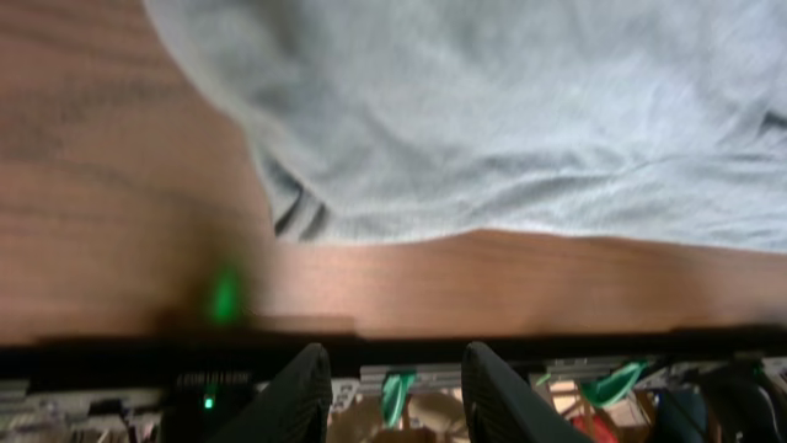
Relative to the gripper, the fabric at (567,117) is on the right.
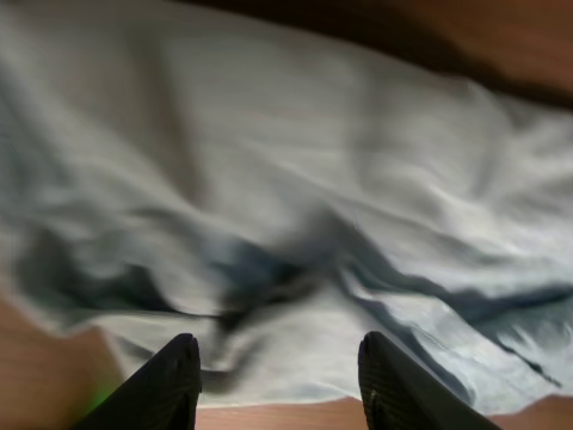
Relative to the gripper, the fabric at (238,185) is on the left.
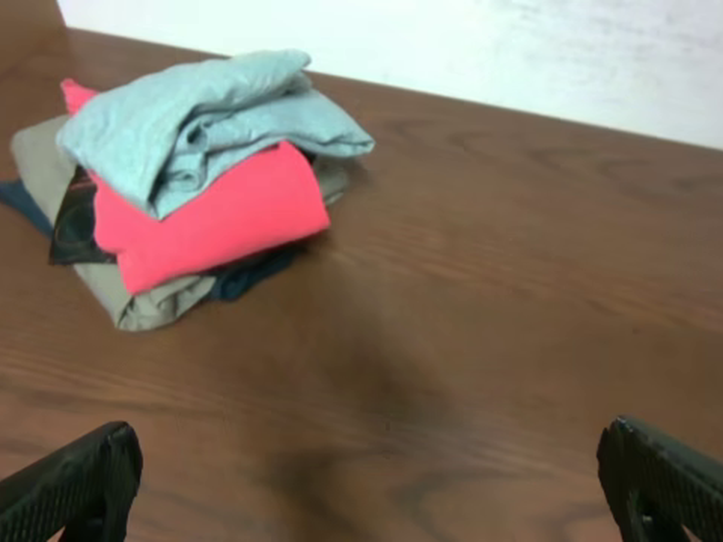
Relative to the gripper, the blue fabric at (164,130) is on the left.
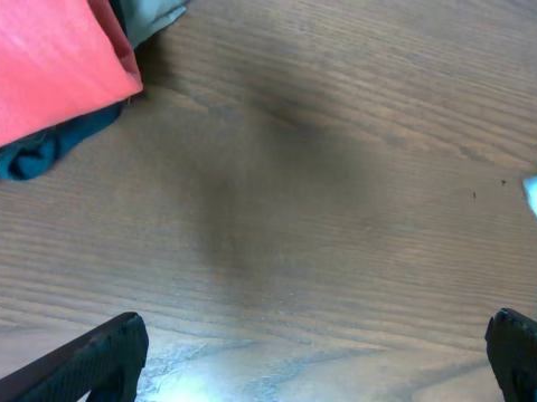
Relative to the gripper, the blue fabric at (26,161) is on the left.
